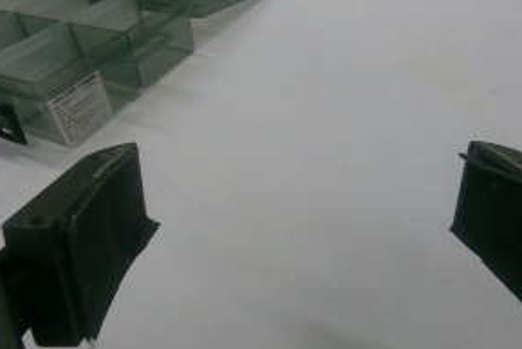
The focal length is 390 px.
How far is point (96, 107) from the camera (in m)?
0.221
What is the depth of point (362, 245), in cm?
16.3
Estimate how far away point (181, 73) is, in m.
0.274
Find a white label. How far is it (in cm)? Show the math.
Position in the image: (80, 107)
Opposite edges: (69, 87), (95, 127)
Apparent span = sqrt((95 - 69)**2 + (127 - 87)**2) = 48 px
Physical span ~ 2.7 cm
Distance from the camera = focal length * physical span / apparent span = 390 * 2.7 / 48 = 21.9 cm
